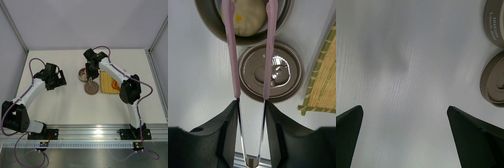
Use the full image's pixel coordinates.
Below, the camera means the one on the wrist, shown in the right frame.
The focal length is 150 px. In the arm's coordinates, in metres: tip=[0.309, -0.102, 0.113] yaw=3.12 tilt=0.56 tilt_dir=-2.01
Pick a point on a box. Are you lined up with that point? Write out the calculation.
Box: pixel (497, 22)
Spot straight below the gripper: (391, 82)
Gap right in the image ≈ 0.153 m
Gap up in the image ≈ 0.092 m
Image right, in the arm's axes = (cos(yaw), sin(yaw)) = (cos(3.12), sin(3.12)) = (-1.000, 0.022)
Image up, in the arm's axes = (-sin(yaw), cos(yaw)) = (-0.022, -1.000)
Move = gap right × image right + gap up × image up = 0.153 × (-1.000, 0.022) + 0.092 × (-0.022, -1.000) = (-0.155, -0.089) m
Target = tip + move = (0.309, -0.102) + (-0.155, -0.089) = (0.154, -0.191) m
Distance to move = √((-0.155)² + (-0.089)²) = 0.179 m
Lined up (within 0.02 m)? 0.179 ≥ 0.02, so no
